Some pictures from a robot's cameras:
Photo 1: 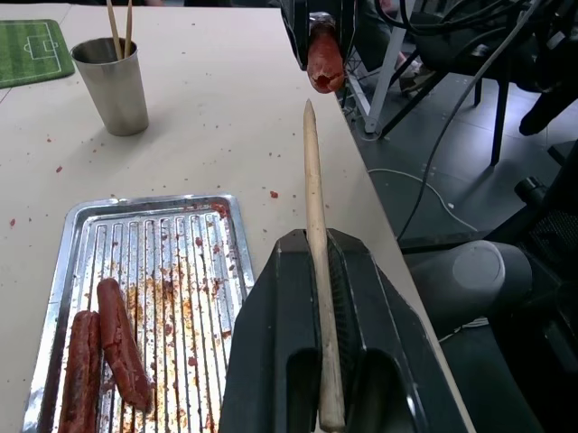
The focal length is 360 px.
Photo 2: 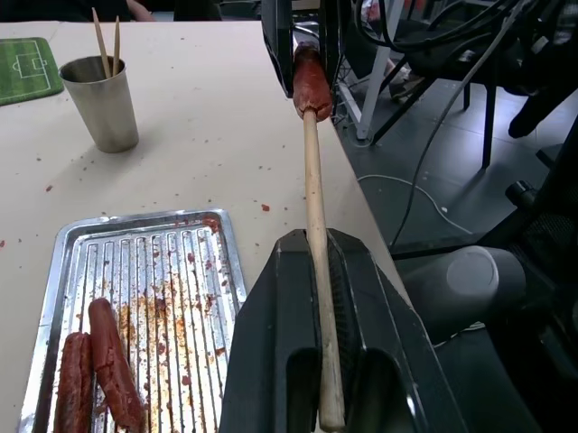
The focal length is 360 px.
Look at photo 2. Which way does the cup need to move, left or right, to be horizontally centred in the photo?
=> right
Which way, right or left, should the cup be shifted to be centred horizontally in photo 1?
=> right
